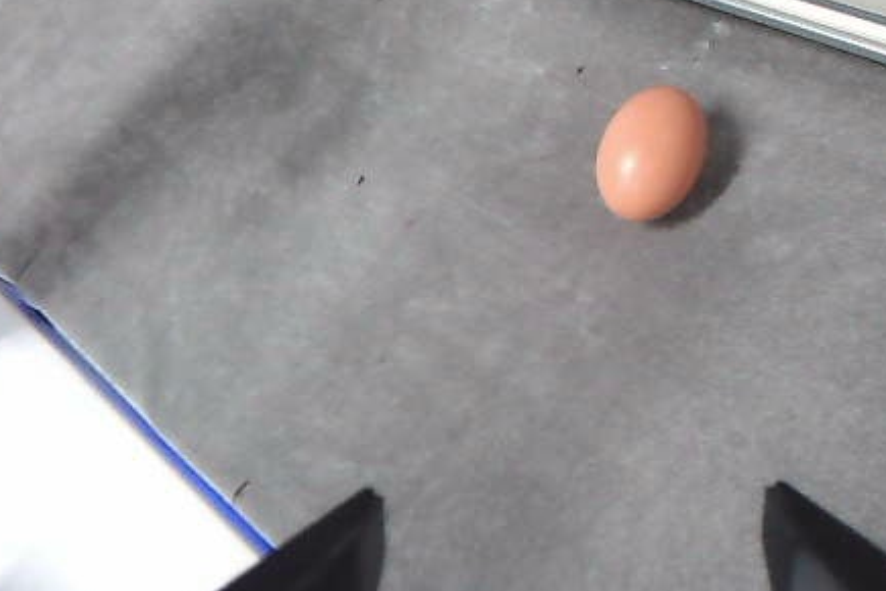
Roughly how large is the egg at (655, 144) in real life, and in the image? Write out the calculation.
Real size ≈ 5.7 cm
Opposite edges: (621, 214), (683, 90)
Size in pixels = √((683 - 621)² + (214 - 90)²) = 139 px
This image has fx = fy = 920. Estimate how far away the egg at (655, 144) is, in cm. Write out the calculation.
Depth = focal length × real size / size in pixels = 920 × 5.7 / 139 = 37.7 cm
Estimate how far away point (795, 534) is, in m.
0.10
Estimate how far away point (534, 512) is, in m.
0.35
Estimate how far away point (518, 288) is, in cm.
40.0
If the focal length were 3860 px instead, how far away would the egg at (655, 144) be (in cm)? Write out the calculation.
Depth = focal length × real size / size in pixels = 3860 × 5.7 / 139 = 158.3 cm
